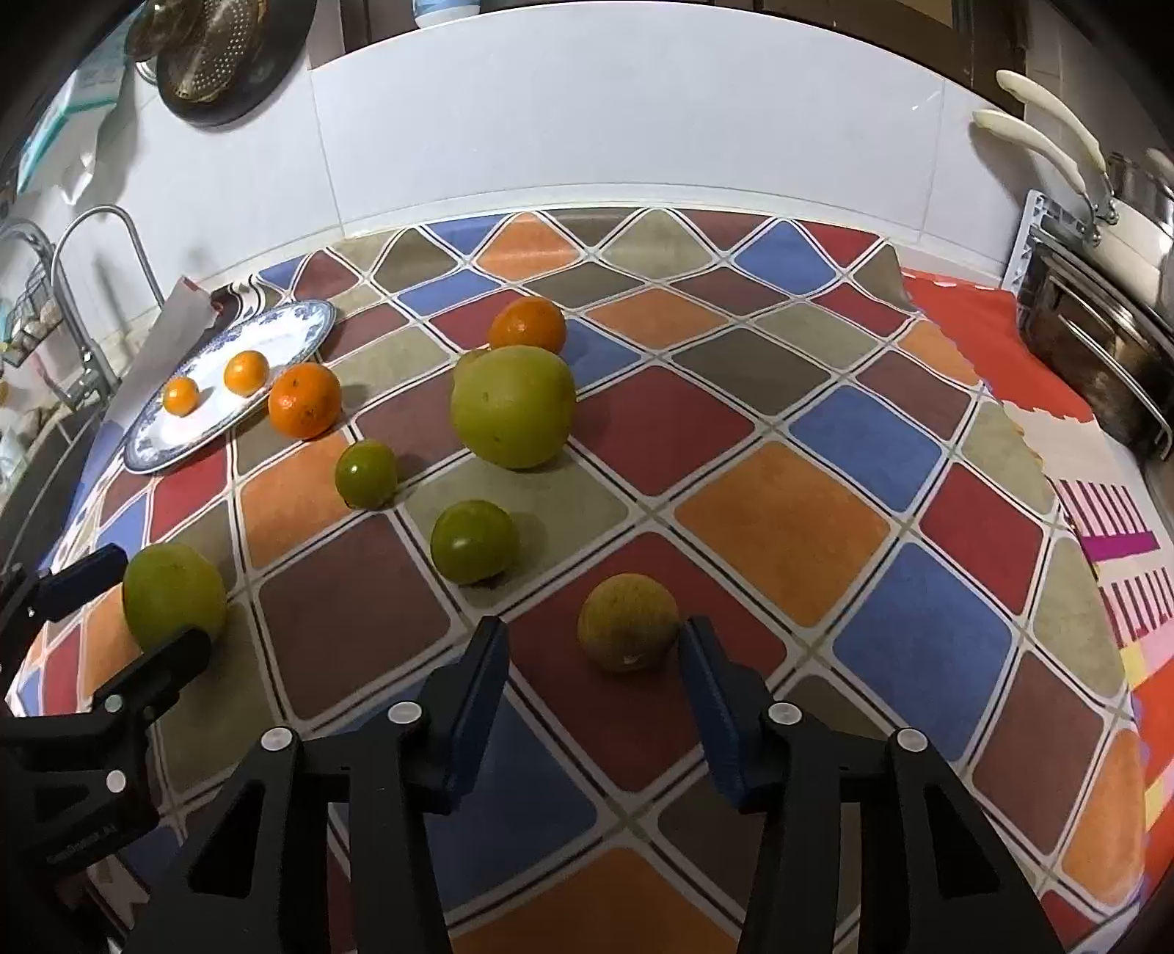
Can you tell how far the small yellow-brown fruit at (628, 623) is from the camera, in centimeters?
I'd say 11.7 centimeters.
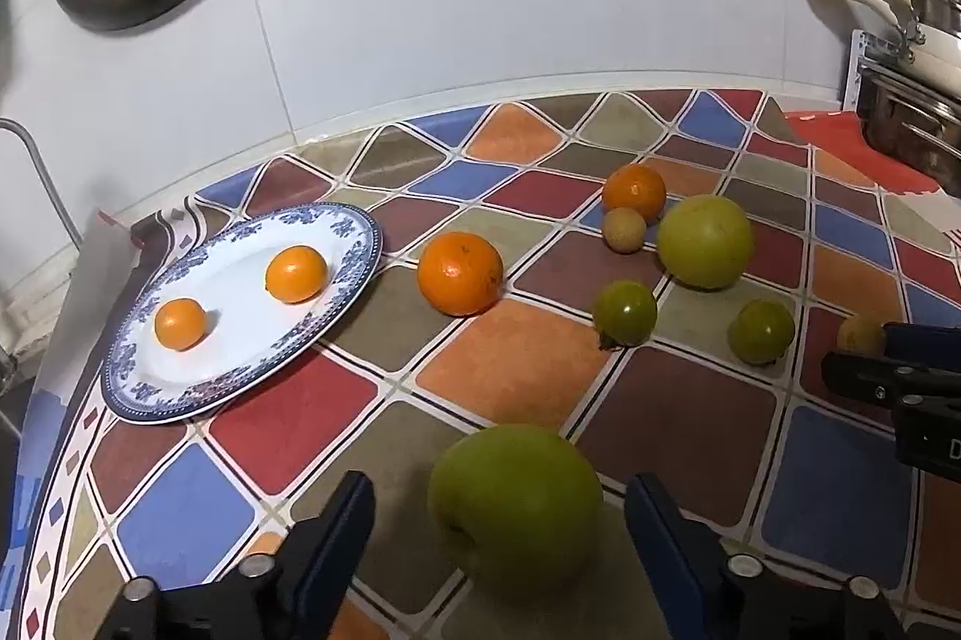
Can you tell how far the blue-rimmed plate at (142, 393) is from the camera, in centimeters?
I'd say 19.5 centimeters.
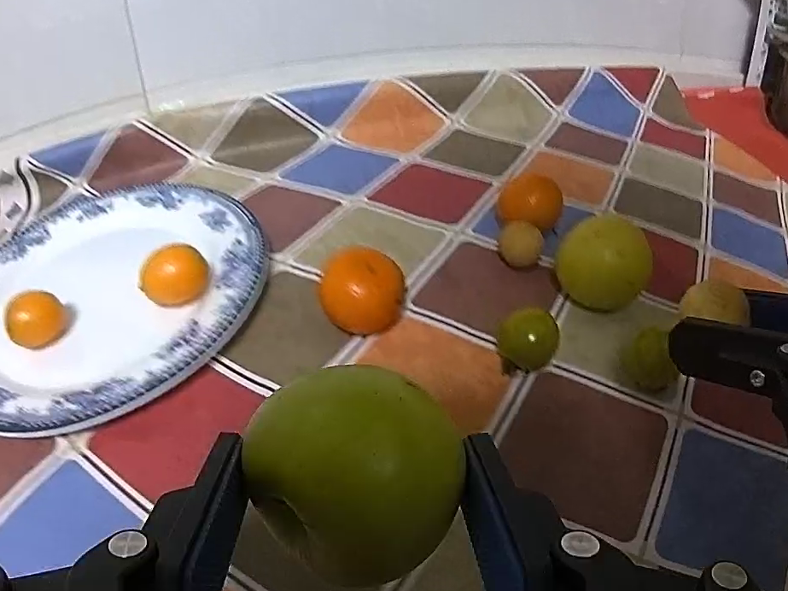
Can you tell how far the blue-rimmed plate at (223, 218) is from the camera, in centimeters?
I'd say 32.2 centimeters.
